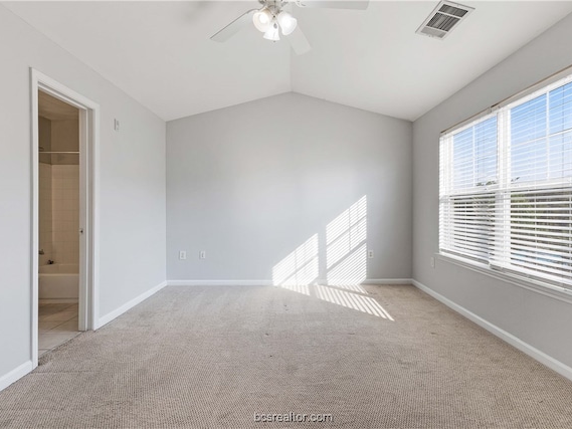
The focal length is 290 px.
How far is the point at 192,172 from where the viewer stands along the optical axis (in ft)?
14.7

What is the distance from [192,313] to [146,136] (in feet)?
7.78

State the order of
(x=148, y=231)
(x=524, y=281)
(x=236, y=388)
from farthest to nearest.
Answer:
(x=148, y=231) → (x=524, y=281) → (x=236, y=388)

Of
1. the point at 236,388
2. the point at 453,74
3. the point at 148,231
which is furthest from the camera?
the point at 148,231

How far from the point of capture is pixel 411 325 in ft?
9.51

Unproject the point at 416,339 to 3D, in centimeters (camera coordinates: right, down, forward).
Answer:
(117, 111, 258)

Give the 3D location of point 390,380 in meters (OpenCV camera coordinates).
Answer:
(0.71, 1.12, 1.96)

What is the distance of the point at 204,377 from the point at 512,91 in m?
3.35

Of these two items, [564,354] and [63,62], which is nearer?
[564,354]

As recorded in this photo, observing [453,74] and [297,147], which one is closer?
[453,74]

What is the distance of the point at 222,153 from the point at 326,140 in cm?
159

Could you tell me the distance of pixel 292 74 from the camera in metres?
3.87

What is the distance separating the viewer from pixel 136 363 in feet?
7.35

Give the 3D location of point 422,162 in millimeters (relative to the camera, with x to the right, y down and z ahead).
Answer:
(1962, -750, 4140)

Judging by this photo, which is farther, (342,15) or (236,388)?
(342,15)

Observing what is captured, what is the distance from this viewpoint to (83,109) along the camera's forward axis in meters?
2.85

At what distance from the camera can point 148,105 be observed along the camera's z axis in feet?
12.8

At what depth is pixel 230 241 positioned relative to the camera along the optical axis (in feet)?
14.8

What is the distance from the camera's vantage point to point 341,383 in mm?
1931

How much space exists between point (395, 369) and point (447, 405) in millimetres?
426

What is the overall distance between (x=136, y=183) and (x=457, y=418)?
149 inches

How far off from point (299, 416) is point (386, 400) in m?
0.55

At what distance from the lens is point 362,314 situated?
320 centimetres
